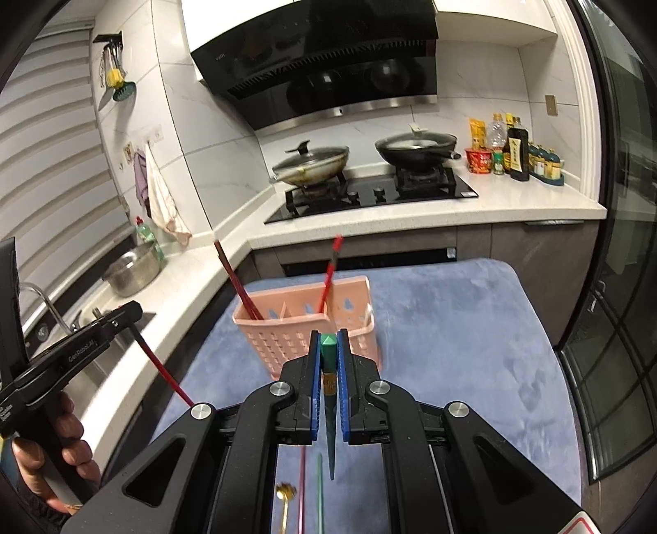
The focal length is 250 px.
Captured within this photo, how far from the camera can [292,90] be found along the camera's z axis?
883 mm

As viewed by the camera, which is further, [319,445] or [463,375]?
[463,375]

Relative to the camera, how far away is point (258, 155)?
1186 millimetres

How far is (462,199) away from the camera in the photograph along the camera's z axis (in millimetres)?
707

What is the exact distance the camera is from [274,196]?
4.153 ft

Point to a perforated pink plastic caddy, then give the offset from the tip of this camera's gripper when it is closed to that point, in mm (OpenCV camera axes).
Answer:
[288,333], offset (-56, 38, 194)

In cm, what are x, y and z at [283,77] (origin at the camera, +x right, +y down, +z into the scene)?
(-19.2, -82.2, 80.4)

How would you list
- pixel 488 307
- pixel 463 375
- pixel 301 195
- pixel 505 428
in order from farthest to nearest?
pixel 301 195, pixel 488 307, pixel 463 375, pixel 505 428

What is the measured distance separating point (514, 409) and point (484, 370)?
8.4 centimetres

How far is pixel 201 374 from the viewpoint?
447 mm

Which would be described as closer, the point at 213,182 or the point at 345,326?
the point at 345,326

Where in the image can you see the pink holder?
[311,325]

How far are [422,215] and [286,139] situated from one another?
0.87m

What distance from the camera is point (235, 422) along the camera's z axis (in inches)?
2.53

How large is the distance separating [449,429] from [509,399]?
331 millimetres

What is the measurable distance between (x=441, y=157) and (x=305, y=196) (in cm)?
56.2

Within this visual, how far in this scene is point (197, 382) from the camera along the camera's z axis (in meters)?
0.43

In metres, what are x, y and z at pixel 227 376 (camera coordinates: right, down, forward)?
(-0.198, 0.192, 0.435)

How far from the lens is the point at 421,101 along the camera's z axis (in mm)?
888
